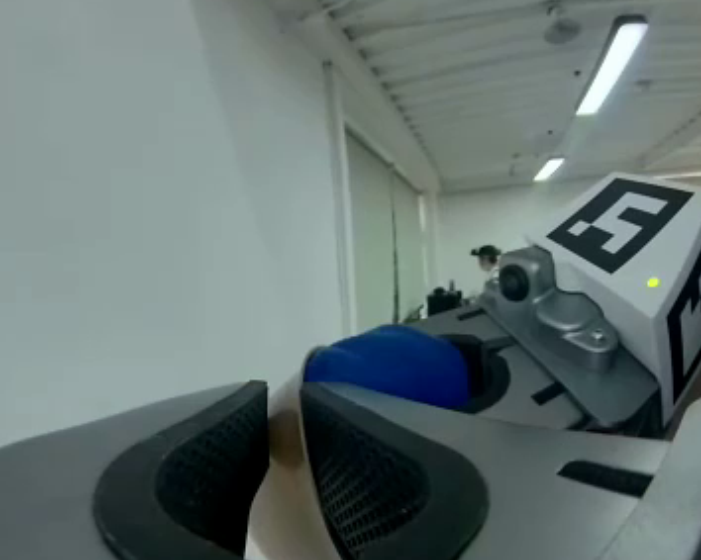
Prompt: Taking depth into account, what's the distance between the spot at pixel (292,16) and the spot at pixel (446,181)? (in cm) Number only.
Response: 445.5

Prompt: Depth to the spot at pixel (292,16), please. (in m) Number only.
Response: 1.057

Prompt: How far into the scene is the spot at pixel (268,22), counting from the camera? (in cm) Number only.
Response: 99.0

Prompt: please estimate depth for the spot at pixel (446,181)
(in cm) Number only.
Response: 505.9

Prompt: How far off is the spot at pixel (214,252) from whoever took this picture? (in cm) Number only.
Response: 78.1

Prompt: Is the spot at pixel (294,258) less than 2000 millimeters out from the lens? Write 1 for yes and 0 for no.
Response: 1

